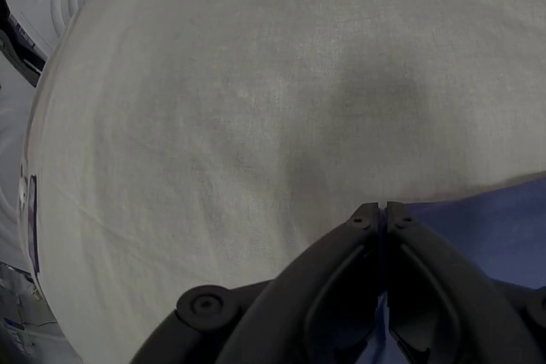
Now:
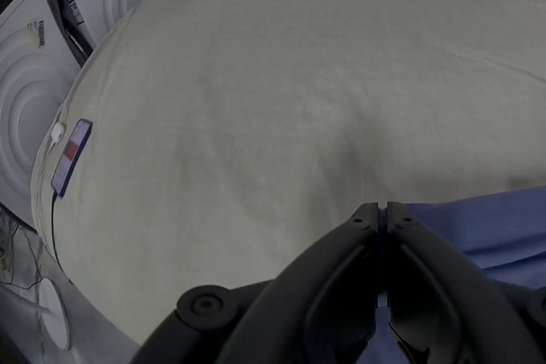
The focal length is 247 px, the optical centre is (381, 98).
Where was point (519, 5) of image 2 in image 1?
out of view
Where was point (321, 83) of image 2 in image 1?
[170, 65]
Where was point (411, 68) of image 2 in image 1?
[392, 19]
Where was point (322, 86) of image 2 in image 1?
[172, 72]
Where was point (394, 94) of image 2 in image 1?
[337, 100]
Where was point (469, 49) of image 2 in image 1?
out of view
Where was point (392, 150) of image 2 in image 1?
hidden
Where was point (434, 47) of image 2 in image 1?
out of view
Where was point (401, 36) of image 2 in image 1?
out of view
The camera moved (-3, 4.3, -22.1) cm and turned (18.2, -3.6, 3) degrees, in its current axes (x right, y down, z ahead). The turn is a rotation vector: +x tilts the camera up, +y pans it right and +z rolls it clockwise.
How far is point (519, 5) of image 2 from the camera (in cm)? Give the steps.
In image 1: out of view, so can't triangulate
Estimated depth ≈ 57.6 cm
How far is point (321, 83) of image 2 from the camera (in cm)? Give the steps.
In image 1: (170, 65)
Lens distortion: too large to triangulate
Estimated depth ≈ 33.6 cm
